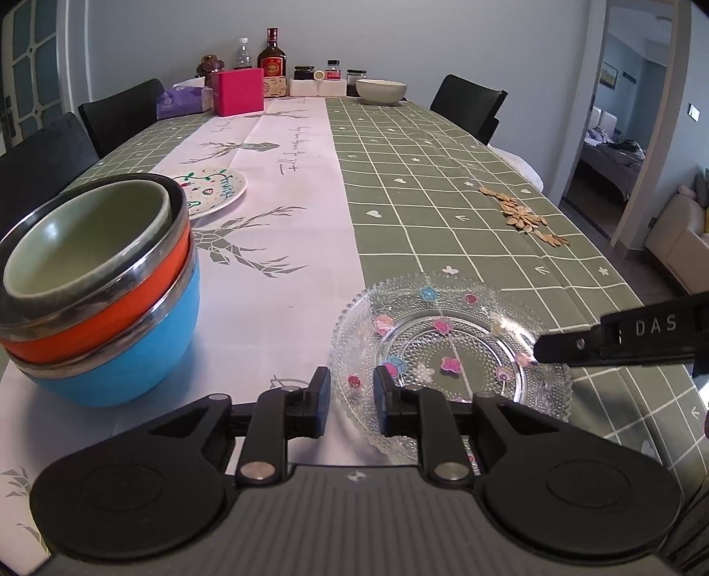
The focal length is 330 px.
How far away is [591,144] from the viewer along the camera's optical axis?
2.81 m

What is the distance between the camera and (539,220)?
14.14 inches

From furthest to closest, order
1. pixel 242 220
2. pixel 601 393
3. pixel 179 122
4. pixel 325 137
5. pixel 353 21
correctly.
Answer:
pixel 353 21
pixel 179 122
pixel 325 137
pixel 242 220
pixel 601 393

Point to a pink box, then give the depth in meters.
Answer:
(237,91), 0.660 meters

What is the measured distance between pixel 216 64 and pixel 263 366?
1071 mm

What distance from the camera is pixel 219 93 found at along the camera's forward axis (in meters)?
0.65

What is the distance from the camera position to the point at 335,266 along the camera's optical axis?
0.26 meters

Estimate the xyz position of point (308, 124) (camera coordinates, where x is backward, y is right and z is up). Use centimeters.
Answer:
(-60.0, -9.5, 34.6)

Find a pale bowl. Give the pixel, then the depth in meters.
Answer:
(381, 91), 0.783 meters

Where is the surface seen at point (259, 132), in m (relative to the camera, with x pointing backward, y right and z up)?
(-0.546, -0.180, 0.307)

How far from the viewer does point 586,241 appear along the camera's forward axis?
0.33m

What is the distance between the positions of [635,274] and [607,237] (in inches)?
18.55

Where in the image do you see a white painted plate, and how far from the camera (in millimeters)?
[213, 191], 339 millimeters

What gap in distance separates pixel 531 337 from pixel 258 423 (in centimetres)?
19.3

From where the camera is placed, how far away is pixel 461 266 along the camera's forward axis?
269 mm

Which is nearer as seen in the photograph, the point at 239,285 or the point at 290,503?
the point at 290,503

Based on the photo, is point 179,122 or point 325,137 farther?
point 179,122

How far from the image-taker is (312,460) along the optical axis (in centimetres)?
14.3

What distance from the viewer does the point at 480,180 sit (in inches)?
17.13

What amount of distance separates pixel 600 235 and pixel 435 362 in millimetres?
2650

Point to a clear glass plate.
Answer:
(448,350)
